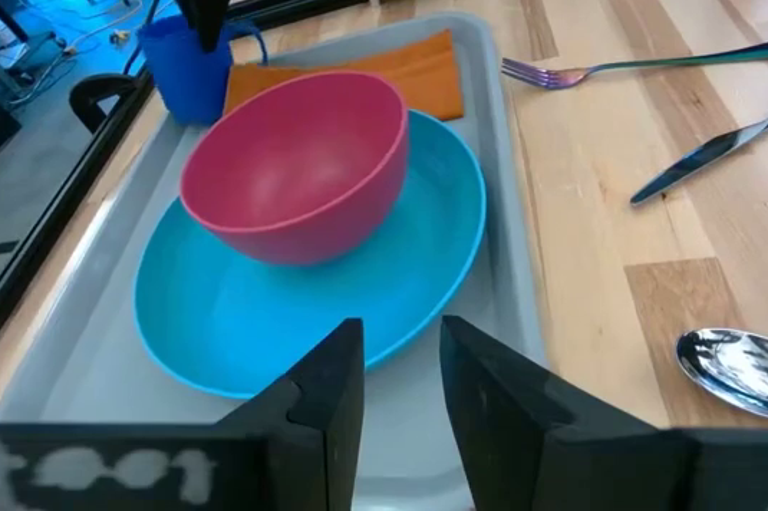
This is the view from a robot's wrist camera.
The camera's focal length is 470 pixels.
Prompt: Approach-axis distance from fingertips to the knife seen at [728, 142], please. (in meters) Format: JSON
Response: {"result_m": 0.205}

Prompt: how far left right up down to get on the knife seen at [728, 142]
(in meters) Format: JSON Count right and down as positive.
Response: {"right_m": 0.221, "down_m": -0.024}

Prompt: Quick one: is the round blue plate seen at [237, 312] leftward of the tool tip? Format: JSON
Response: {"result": true}

Prompt: In the gripper's own coordinates, how far up or down is the spoon bowl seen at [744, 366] from its approach axis in meters? Format: JSON Positive means down.
Response: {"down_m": 0.059}

Prompt: Could you tell me the side and height adjustment to line the gripper up with the tray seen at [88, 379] in meters? Format: JSON Positive means right and down.
Response: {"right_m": -0.211, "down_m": 0.143}

Prompt: how far do the fingers have to go forward to get to the tray
(in meters) Format: JSON
Response: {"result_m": 0.188}

Prompt: Does the spoon bowl sit on the left-hand side of the gripper in this picture? Format: JSON
Response: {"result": false}

